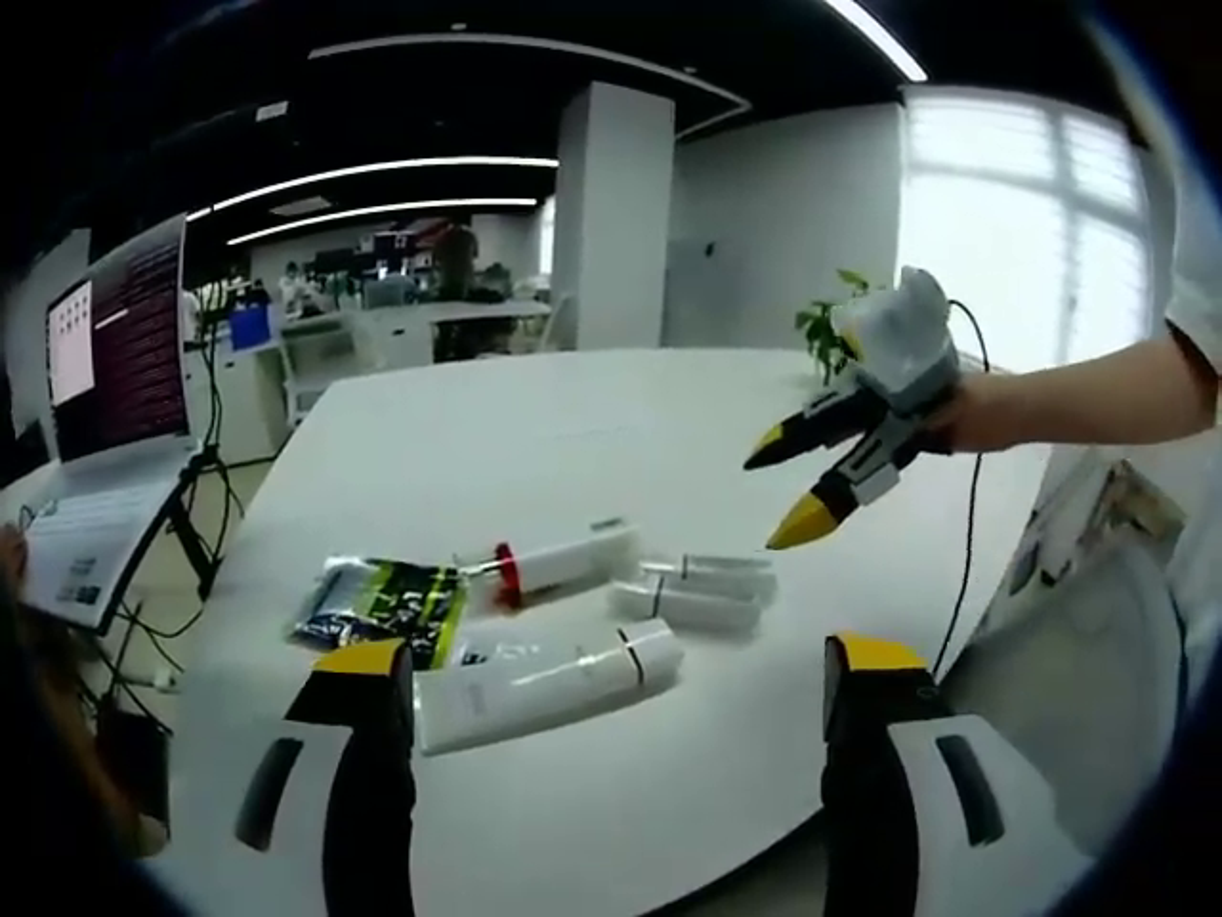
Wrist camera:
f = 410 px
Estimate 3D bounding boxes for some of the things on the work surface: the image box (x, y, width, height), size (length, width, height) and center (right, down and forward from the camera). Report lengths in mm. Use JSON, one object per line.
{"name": "white tube", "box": [414, 621, 270, 134], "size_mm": [188, 55, 31], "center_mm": [-44, 153, 234]}
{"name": "white tube", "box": [516, 520, 120, 74], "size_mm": [108, 23, 38], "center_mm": [-28, 93, 348]}

